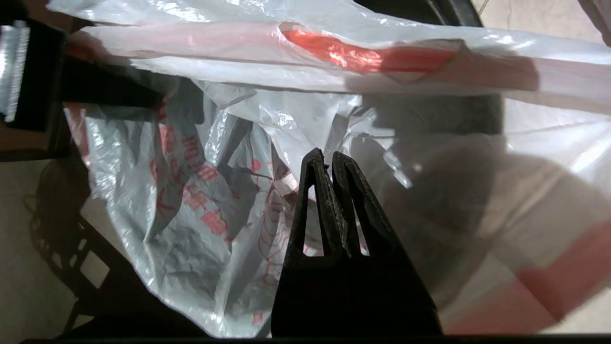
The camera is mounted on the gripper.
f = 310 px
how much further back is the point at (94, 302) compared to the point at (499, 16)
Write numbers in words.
Twelve inches.
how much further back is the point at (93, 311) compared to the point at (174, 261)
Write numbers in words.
Seventeen inches.
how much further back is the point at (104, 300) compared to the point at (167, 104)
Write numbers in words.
Fifteen inches.
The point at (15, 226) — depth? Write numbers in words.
Twenty-nine inches.
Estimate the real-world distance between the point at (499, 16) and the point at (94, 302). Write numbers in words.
Thirty-four inches.
